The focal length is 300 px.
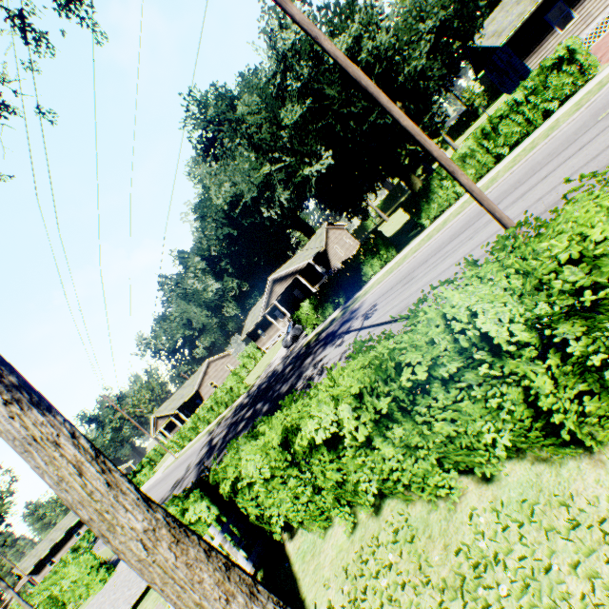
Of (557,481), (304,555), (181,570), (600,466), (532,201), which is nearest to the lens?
(600,466)

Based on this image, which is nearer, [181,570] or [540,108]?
[181,570]

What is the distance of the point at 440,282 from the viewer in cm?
380

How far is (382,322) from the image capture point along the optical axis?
12.1 m

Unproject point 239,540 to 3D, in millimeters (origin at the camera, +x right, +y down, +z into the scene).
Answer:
(-1333, 4816, 6227)

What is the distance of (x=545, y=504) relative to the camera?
10.2ft

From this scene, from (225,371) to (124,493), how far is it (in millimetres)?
54375

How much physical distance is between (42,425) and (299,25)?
699 cm

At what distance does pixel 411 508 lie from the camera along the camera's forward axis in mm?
4395

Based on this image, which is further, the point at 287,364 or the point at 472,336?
the point at 287,364

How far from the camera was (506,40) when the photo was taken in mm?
20594

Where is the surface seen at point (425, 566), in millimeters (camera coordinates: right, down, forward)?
(1442, 3116, 3619)

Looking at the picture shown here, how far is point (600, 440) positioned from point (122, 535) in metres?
5.33

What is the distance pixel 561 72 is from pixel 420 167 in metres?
32.1

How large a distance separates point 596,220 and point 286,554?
708 cm

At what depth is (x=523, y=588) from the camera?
2.73 meters

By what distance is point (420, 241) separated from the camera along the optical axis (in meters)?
17.2

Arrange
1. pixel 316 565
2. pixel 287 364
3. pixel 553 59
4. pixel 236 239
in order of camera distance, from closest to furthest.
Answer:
pixel 316 565 → pixel 553 59 → pixel 287 364 → pixel 236 239

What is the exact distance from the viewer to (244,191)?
48.8 m

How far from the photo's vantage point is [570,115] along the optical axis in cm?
1192

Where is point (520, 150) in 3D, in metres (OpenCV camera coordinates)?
(10.06, -7.17, 14.21)

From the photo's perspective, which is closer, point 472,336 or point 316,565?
point 472,336

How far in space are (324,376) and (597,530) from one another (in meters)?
10.4
